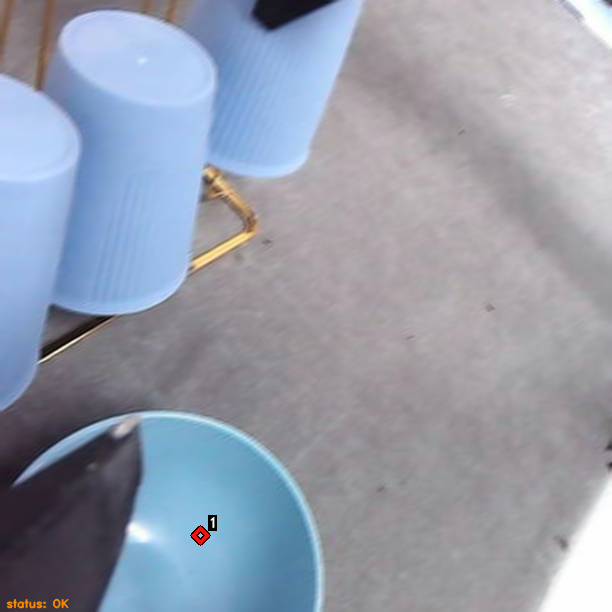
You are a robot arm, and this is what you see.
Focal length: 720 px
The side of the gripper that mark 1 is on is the left.
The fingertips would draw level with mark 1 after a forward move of 5.8 in.
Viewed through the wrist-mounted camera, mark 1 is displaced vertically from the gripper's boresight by 5.8 in down.
